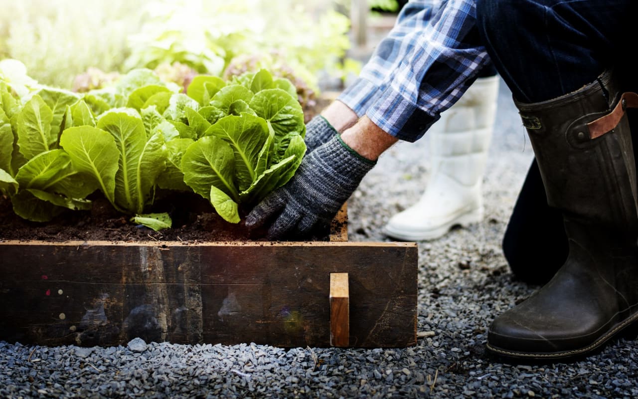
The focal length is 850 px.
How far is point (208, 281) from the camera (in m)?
1.234
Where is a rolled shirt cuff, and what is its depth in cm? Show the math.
Pixel: (400, 116)
Endpoints: (372, 104), (427, 129)
Size in pixels = sqrt((427 - 372)^2 + (129 - 104)^2) = 60 px
Physical size: about 9.1 cm
Depth = focal length * physical size / size in pixels = 850 * 9.1 / 60 = 128.9 cm
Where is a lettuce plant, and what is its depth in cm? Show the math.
Pixel: (243, 141)
Endpoints: (217, 211), (269, 73)
Size in pixels = sqrt((269 - 217)^2 + (211 - 73)^2) = 147 px
Physical size: about 22.5 cm
Depth = focal length * physical size / size in pixels = 850 * 22.5 / 147 = 130.1 cm
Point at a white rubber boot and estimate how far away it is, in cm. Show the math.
Pixel: (453, 168)
Endpoints: (422, 239), (494, 76)
Size in pixels = sqrt((494 - 422)^2 + (239 - 76)^2) = 178 px
Physical size: about 39.3 cm
Depth = focal length * physical size / size in pixels = 850 * 39.3 / 178 = 187.7 cm
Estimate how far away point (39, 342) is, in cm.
126.3
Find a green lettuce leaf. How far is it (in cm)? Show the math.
Pixel: (134, 160)
Endpoints: (126, 114), (141, 211)
Size in pixels = sqrt((141 - 126)^2 + (211 - 114)^2) = 98 px
Physical size: about 15.1 cm
Depth = focal length * physical size / size in pixels = 850 * 15.1 / 98 = 131.0 cm
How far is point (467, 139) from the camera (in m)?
1.857
